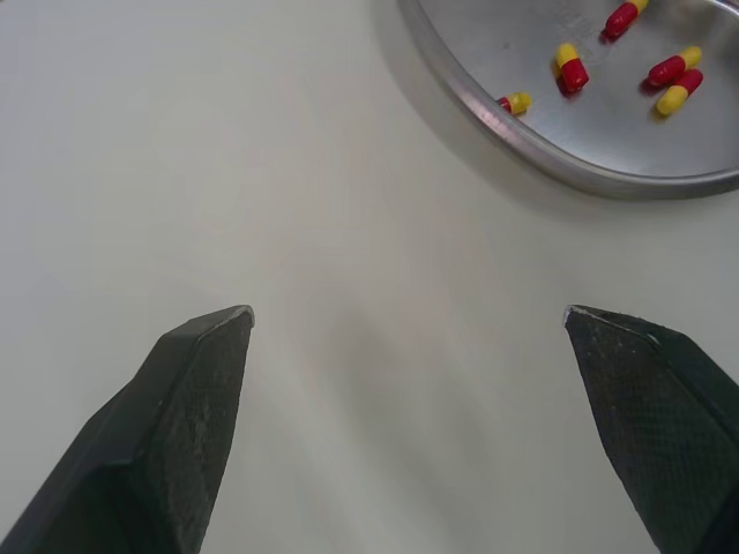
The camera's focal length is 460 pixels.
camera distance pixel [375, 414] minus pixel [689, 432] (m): 0.096
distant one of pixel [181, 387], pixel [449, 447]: pixel [449, 447]
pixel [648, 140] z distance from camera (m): 0.174
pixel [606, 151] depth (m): 0.174
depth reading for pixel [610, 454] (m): 0.084
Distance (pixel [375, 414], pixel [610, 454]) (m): 0.088
